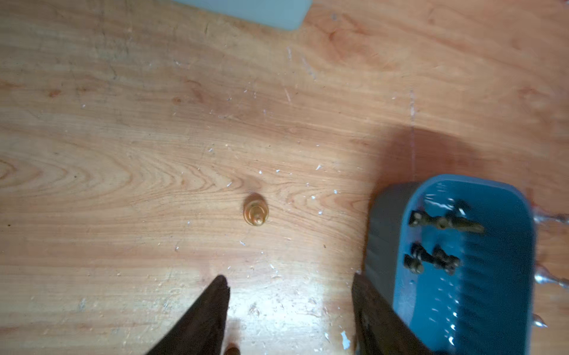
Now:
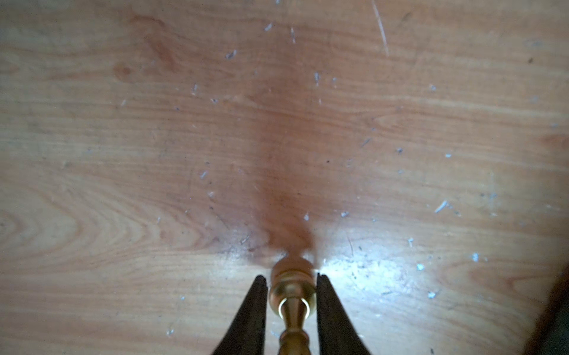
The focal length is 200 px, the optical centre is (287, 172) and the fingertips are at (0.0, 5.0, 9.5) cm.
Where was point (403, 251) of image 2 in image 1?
[304, 189]
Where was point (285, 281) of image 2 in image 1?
[250, 202]
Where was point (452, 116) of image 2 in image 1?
[317, 129]
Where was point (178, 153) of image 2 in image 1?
[199, 139]
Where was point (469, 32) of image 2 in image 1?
[318, 100]
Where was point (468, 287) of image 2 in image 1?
[335, 207]
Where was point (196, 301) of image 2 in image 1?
[197, 224]
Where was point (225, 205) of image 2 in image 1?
[220, 165]
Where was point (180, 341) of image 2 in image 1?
[181, 255]
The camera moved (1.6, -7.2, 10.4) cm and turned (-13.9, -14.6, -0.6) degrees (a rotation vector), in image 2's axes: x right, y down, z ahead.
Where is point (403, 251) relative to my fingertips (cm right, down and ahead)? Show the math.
Match in image 1: (304, 189)
Lens distortion: small
Without the rotation = (304, 189) rotated by (13.9, 14.6, 0.6) degrees = (358, 140)
Shift in y = 140 − 251 = -111 px
Pixels from centre = 140 − 172 = -32 px
Depth = (focal length × move down − pixels from centre × move ahead) ÷ shift = (200 × (-7.2) − (-32) × 10.4) ÷ (-111) = (-1440 − (-332.8)) ÷ (-111) = -1107.2 ÷ (-111) = 10.0 cm
Right of the camera ≈ 5.8 cm
Down from the camera ≈ 3.7 cm
From the fingertips = (right, down, depth) − fingertips = (5.8, 3.7, 10.0) − (0.0, 5.0, 9.5) = (5.8, -1.3, 0.5) cm
Between the fingers? no
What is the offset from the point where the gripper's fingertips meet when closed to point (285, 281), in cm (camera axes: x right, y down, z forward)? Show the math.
Match in image 1: (250, 202)
Lens distortion: small
Without the rotation = (250, 202) rotated by (13.9, 14.6, 0.6) degrees = (302, 153)
Shift in y = 153 − 281 = -128 px
Pixels from centre = 153 − 172 = -19 px
Depth = (focal length × move down − pixels from centre × move ahead) ÷ shift = (200 × (-7.2) − (-19) × 10.4) ÷ (-128) = (-1440 − (-197.6)) ÷ (-128) = -1242.4 ÷ (-128) = 9.7 cm
Right of the camera ≈ -0.1 cm
Down from the camera ≈ 5.0 cm
From the fingertips = (right, down, depth) − fingertips = (-0.1, 5.0, 9.7) − (0.0, 5.0, 9.5) = (-0.1, 0.0, 0.2) cm
Between the fingers? yes
